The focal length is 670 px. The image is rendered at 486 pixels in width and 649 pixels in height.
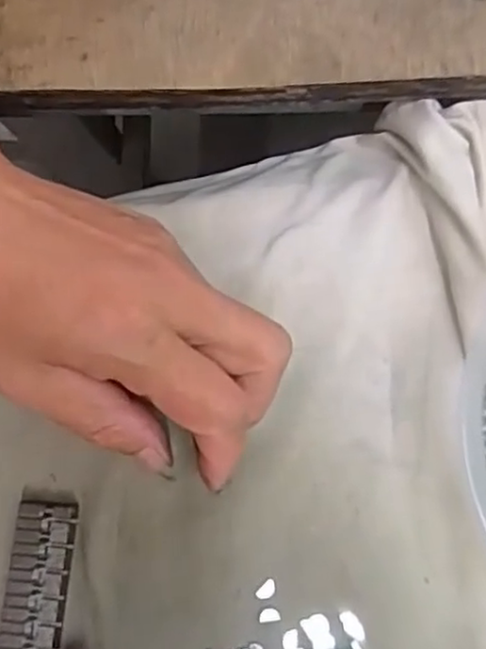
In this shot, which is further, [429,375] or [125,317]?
[429,375]

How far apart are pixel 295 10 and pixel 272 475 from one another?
16.8 centimetres

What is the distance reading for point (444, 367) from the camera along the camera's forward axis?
0.249 m

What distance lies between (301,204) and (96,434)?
117 millimetres

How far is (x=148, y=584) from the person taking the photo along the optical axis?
9.17 inches

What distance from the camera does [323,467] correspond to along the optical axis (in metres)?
0.239

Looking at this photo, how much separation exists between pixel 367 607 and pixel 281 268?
119 millimetres

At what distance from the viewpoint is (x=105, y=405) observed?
0.214 m

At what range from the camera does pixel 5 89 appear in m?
0.239

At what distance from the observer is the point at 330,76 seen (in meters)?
0.234

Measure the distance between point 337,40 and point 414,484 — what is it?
16.0 centimetres

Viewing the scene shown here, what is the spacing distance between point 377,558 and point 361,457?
33 mm

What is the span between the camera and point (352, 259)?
0.249 metres

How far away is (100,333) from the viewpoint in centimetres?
18.0

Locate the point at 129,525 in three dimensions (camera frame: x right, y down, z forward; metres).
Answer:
(-0.039, 0.067, 0.235)

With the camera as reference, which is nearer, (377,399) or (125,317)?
(125,317)

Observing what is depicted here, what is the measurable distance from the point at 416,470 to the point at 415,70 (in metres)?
0.142

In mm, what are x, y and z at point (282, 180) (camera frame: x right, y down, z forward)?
(16, -60, 272)

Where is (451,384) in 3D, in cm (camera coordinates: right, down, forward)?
(7.6, 2.1, 24.8)

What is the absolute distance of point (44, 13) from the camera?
242mm
